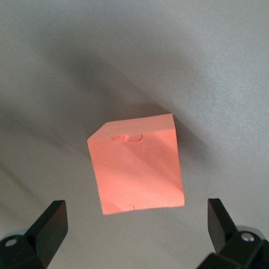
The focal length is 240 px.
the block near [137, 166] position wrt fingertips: left 0.0 cm / up 2.8 cm / forward 0.7 cm
